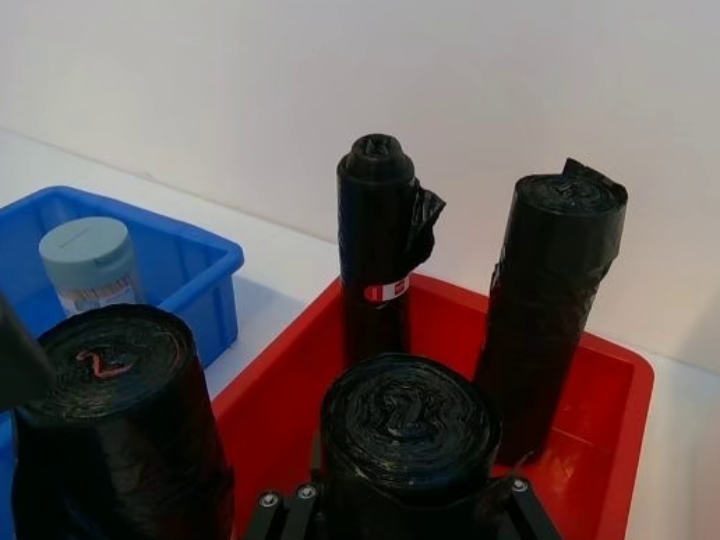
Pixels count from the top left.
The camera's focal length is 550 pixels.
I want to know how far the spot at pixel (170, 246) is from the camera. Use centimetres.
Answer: Roughly 37.5 cm.
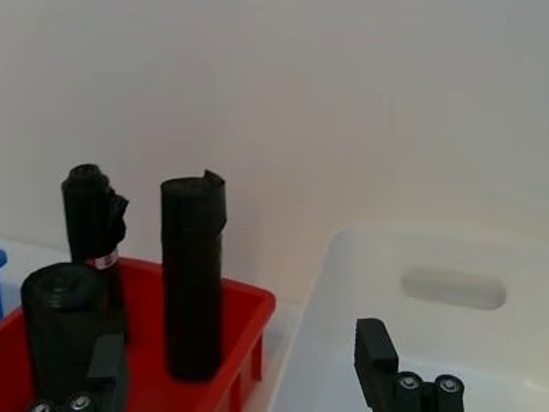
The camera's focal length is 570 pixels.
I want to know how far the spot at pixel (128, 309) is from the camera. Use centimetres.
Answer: Roughly 48.5 cm.
